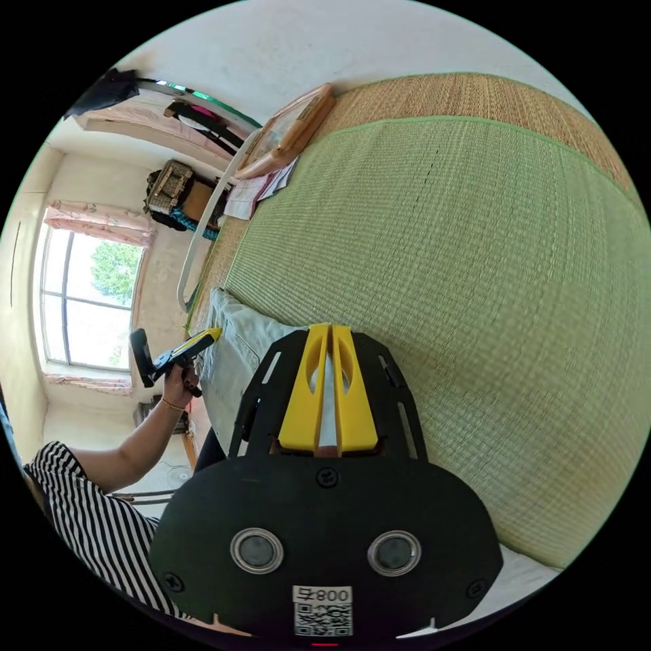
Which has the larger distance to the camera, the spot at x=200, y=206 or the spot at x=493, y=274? The spot at x=200, y=206.
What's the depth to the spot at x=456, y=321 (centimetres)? 17 cm.
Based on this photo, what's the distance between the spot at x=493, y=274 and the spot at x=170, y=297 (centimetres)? 383 cm.
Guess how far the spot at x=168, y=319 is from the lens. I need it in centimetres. 276 cm.
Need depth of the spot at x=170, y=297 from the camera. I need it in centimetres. 265 cm.
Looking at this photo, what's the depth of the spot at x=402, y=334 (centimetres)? 21 cm.
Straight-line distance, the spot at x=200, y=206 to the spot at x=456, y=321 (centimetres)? 277 cm.
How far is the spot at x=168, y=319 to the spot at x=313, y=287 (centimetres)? 373 cm.
